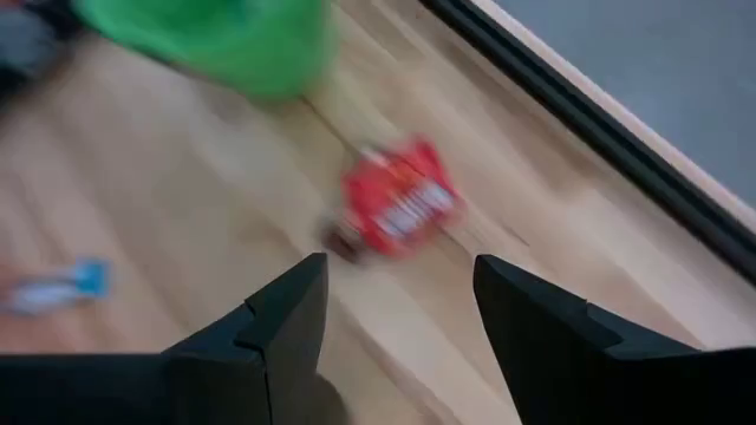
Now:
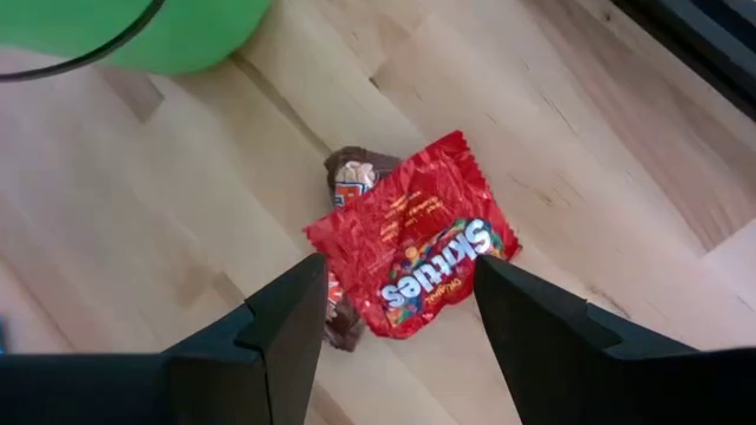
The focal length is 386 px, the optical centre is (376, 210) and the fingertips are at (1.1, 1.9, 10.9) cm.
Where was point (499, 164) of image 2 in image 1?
[453, 158]
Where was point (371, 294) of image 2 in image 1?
[375, 229]
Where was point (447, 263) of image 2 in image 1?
[421, 213]
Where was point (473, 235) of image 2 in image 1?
[437, 195]
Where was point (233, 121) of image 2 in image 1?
[295, 132]
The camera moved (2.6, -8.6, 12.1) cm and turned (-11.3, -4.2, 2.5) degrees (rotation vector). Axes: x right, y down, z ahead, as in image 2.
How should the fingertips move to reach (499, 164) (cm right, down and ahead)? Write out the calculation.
In image 1: (453, 158)
Lens distortion: small
Without the rotation = (453, 158) rotated by (11.3, 4.2, -2.5) degrees = (483, 71)
Disparity in y = 71 - 164 = -93 px
Pixels from centre = 71 - 210 = -139 px
Depth = (focal length * move down - pixels from centre * move ahead) / disparity = (386 * (-8.6) - (-139) * 12.1) / (-93) = (-3319.6 - (-1681.9)) / (-93) = -1637.7 / (-93) = 17.6 cm
Right of the camera = (x - centre x) * depth / focal length = (499 - 376) * 17.6 / 386 = 5.6 cm
Down from the camera = (y - centre y) * depth / focal length = (164 - 210) * 17.6 / 386 = -2.1 cm
Offset = (right, down, depth) - fingertips = (5.6, -2.1, 17.6) - (1.1, 1.9, 10.9) = (4.5, -4.0, 6.7) cm
If I closed now, would that point be between the fingertips? no
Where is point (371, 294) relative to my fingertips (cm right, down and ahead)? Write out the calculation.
In image 1: (375, 229)
Lens distortion: small
Without the rotation = (375, 229) rotated by (11.3, 4.2, -2.5) degrees = (403, 152)
Disparity in y = 152 - 294 = -142 px
Pixels from centre = 152 - 210 = -58 px
Depth = (focal length * move down - pixels from centre * move ahead) / disparity = (386 * (-8.6) - (-58) * 12.1) / (-142) = (-3319.6 - (-701.8)) / (-142) = -2617.8 / (-142) = 18.4 cm
Right of the camera = (x - centre x) * depth / focal length = (371 - 376) * 18.4 / 386 = -0.2 cm
Down from the camera = (y - centre y) * depth / focal length = (294 - 210) * 18.4 / 386 = 4.0 cm
Offset = (right, down, depth) - fingertips = (-0.2, 4.0, 18.4) - (1.1, 1.9, 10.9) = (-1.3, 2.1, 7.5) cm
If I closed now, would that point be between the fingertips? no
